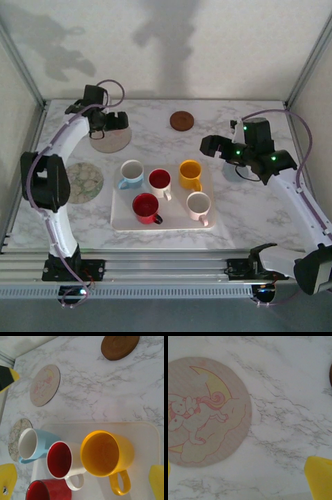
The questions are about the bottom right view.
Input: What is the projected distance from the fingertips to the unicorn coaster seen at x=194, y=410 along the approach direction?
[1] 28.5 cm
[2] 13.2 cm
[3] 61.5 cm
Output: [2] 13.2 cm
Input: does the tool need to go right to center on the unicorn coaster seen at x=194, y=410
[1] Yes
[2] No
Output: [2] No
